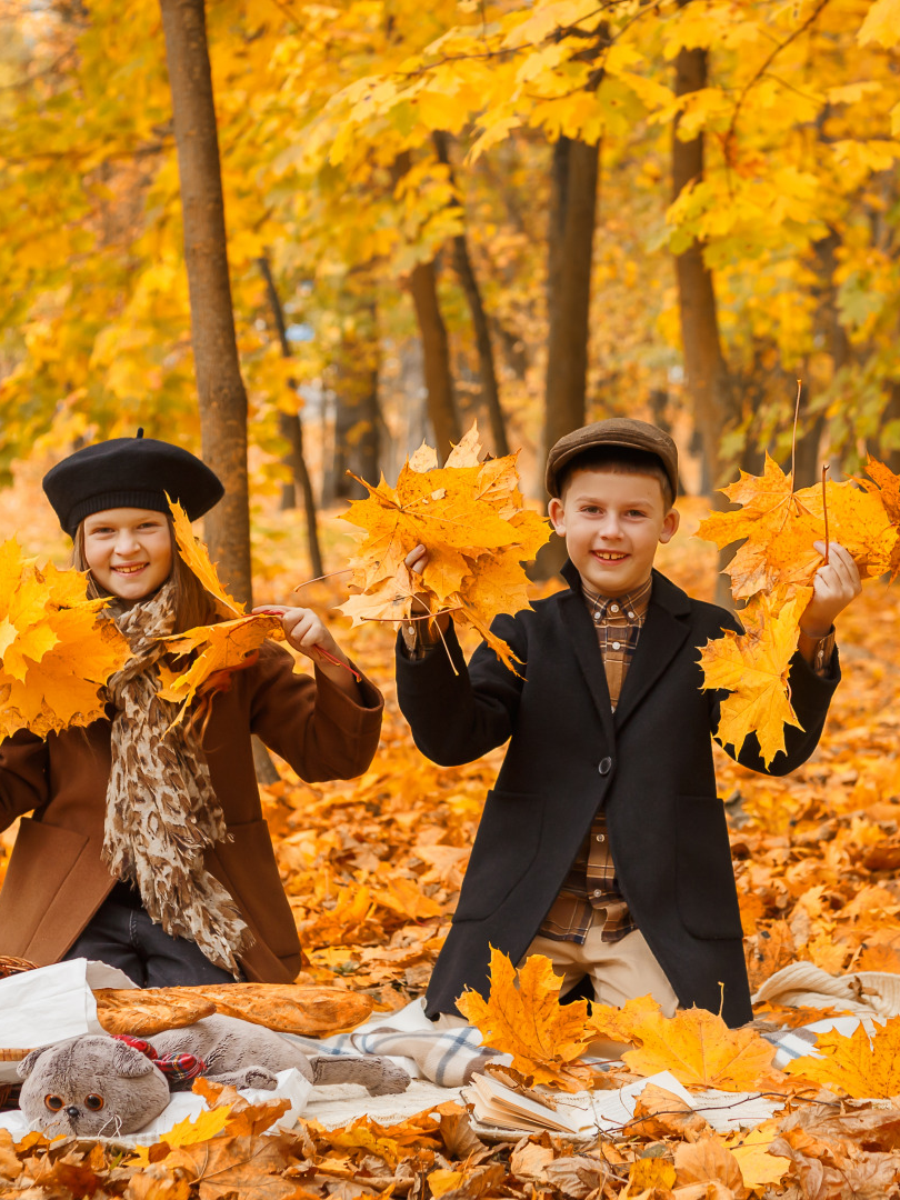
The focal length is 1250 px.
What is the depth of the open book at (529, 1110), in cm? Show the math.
Edges: (471, 1077), (596, 1131)
Actual size ≈ 23.4 cm
Size in pixels = √((596 - 471)² + (1131 - 1077)²) = 136 px
Distance from the camera = focal length · actual size / size in pixels = 1250 · 23.4 / 136 = 215.1 cm
